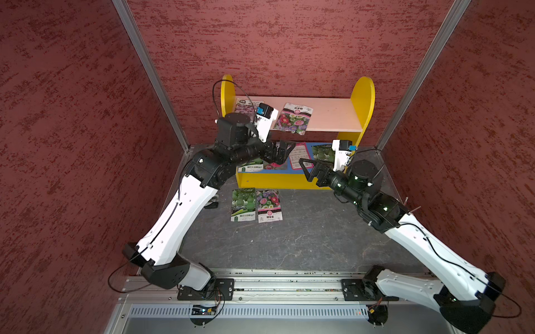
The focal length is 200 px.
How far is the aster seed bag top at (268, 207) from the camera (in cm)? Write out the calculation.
Real span ~ 11.4 cm
Endpoints: (257, 209), (280, 205)
Span in the image = sqrt((280 - 257)**2 + (209 - 205)**2) = 23 px
Depth = focal length * real span / span in the image = 200 * 11.4 / 23 = 99.1 cm
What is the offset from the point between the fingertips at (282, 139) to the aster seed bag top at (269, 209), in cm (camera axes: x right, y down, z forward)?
-5.0, 29.0, 33.9
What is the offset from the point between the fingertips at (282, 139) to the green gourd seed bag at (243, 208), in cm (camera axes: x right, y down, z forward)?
-17.4, 28.8, 34.9
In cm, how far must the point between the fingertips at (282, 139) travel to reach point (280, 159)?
10.2
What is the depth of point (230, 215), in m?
0.94
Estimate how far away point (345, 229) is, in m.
0.91
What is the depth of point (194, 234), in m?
0.89
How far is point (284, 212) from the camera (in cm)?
96.1
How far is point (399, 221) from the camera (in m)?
0.46
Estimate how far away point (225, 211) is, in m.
0.96
